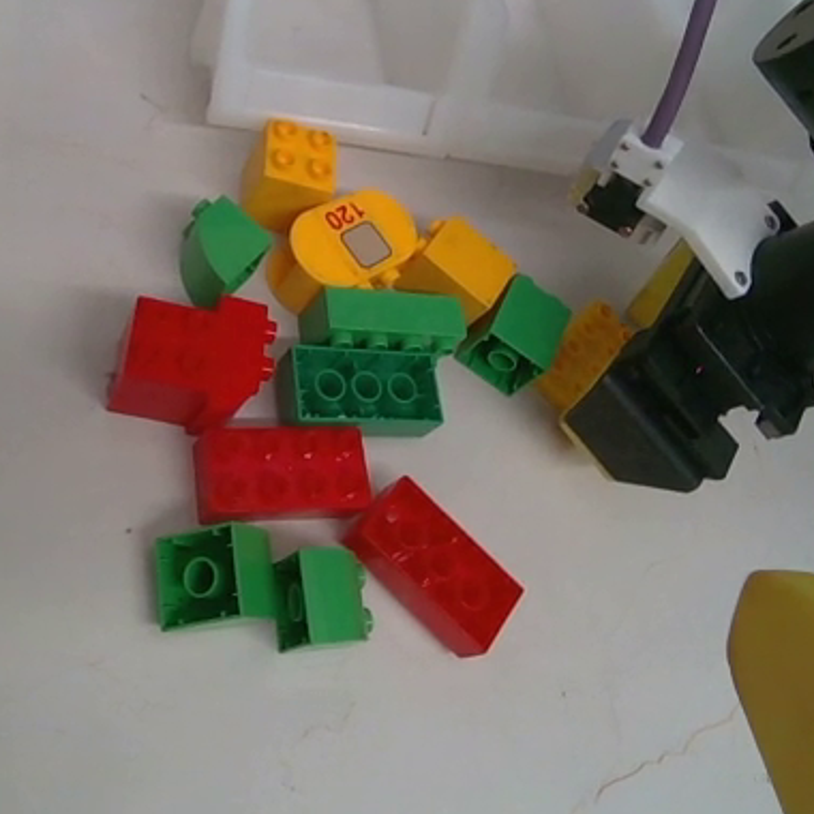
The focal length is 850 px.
Prompt: If you rotated this photo by 180 degrees, would the green brick @ (510, 348) be the lower of the two, compared with the yellow brick @ (290, 168)? Return JSON.
Response: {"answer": "no"}

Prompt: When passing the green brick @ (510, 348) over to the yellow brick @ (290, 168), does the object travel rightward in the photo? Return JSON.
Response: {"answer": "no"}

Prompt: Seen by the camera, which item is not farther left, the yellow brick @ (290, 168) or the green brick @ (510, 348)? Return JSON.
Response: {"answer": "the green brick"}

